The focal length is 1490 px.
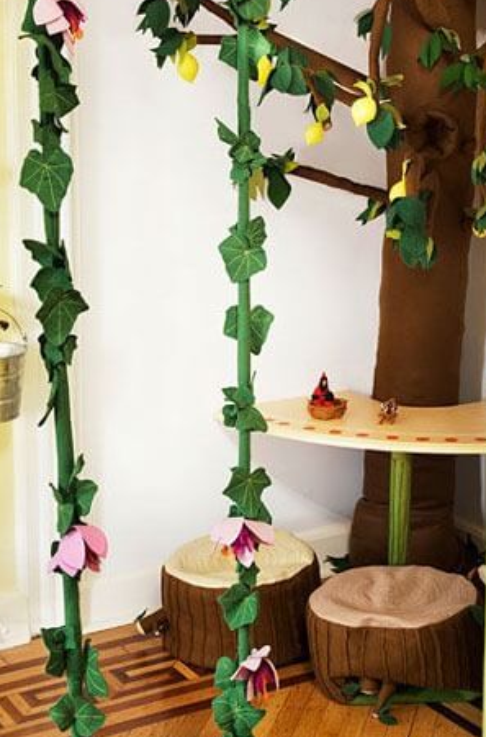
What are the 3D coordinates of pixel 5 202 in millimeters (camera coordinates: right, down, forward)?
(-621, -435, 3871)

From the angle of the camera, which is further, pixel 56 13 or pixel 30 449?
pixel 30 449

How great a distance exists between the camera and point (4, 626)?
4041 mm

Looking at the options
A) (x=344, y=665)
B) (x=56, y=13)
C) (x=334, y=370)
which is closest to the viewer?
(x=56, y=13)

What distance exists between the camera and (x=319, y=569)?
4.33 meters

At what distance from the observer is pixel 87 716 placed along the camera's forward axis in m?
2.38

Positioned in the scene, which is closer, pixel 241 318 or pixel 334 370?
pixel 241 318

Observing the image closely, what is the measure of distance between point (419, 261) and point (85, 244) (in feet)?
3.06

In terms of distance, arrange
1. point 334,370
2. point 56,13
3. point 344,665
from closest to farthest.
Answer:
point 56,13
point 344,665
point 334,370

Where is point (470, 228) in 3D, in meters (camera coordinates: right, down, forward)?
(0.63, -0.39, 4.12)

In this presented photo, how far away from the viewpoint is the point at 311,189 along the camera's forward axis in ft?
14.2

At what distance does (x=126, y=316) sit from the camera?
4.09m

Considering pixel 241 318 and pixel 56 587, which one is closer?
pixel 241 318

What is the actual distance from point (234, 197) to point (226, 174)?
0.07 metres

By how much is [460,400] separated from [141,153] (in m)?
1.25

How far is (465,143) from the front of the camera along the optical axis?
12.9 feet

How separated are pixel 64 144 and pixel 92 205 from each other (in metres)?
0.20

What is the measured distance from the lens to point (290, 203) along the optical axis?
4298 millimetres

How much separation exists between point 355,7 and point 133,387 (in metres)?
1.27

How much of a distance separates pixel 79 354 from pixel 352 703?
1.16m

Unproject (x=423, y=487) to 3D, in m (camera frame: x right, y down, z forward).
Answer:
(0.51, 0.34, 4.25)

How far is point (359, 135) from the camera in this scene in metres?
4.33

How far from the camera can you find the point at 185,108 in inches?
160
